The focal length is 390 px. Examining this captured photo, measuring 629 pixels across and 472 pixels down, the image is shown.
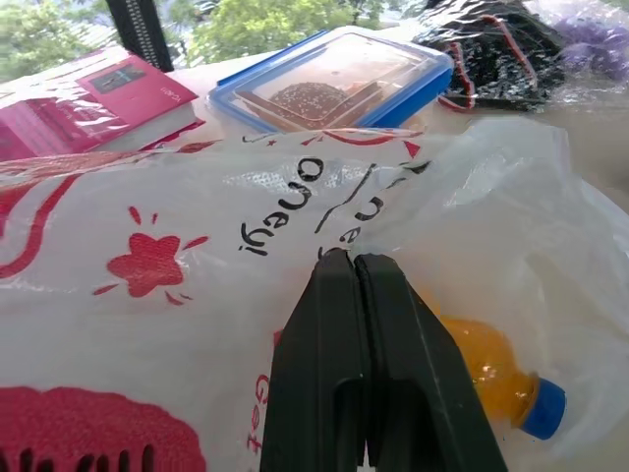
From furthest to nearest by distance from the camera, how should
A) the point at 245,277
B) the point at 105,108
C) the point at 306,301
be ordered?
the point at 105,108 → the point at 245,277 → the point at 306,301

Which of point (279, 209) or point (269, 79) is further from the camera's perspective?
point (269, 79)

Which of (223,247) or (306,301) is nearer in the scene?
(306,301)

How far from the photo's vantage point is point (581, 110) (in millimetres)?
380

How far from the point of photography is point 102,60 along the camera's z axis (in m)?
0.312

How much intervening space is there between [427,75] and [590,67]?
211mm

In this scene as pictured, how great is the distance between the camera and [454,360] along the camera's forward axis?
2.48 inches

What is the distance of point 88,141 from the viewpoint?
0.843ft

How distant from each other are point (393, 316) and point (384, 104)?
242mm

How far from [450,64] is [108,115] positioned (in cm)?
27.1

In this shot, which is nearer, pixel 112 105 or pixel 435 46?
pixel 112 105

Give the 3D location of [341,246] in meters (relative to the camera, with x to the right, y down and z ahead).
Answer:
(0.008, 0.002, 0.111)

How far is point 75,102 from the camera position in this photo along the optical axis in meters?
0.278

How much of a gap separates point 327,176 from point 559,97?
1.224 ft

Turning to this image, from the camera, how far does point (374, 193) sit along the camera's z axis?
116 mm

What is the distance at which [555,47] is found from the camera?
37.4cm

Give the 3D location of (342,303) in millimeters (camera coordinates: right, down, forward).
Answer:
(5, 12, 72)

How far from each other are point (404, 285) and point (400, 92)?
0.251 metres

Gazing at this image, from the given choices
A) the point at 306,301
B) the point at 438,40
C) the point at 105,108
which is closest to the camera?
the point at 306,301

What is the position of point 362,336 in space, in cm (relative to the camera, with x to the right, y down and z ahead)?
(0.8, 1.7, 6.7)

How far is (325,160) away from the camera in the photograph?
123 millimetres

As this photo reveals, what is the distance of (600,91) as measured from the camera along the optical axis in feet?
1.273

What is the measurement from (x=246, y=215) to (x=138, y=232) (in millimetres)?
35
